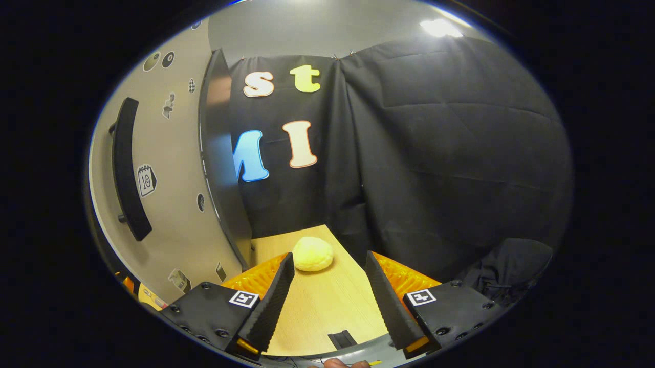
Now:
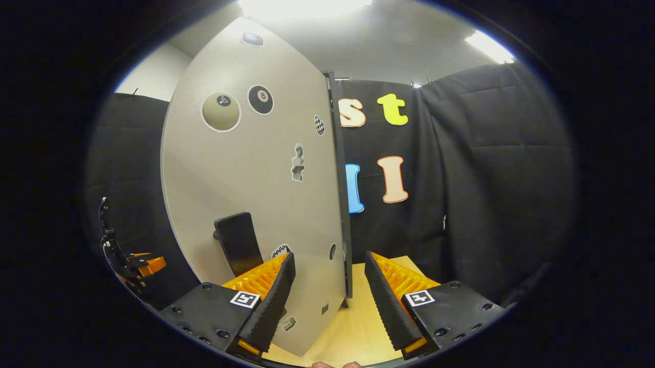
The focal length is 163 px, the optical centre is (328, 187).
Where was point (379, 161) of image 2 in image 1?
[284, 126]
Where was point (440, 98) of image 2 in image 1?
[358, 66]
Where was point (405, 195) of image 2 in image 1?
[314, 159]
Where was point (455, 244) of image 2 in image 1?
[377, 208]
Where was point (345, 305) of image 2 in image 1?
hidden
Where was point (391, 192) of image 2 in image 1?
[297, 157]
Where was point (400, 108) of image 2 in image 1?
[313, 77]
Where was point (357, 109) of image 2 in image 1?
[267, 80]
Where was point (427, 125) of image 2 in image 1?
[341, 92]
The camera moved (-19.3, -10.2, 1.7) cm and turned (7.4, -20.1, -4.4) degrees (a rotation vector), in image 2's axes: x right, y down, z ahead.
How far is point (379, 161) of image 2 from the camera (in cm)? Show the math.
Same point in image 1: (284, 126)
Lens distortion: too large to triangulate
Depth by eye: about 82.5 cm
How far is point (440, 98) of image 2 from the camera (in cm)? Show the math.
Same point in image 1: (358, 66)
Lens distortion: too large to triangulate
Depth by eye: about 70.9 cm
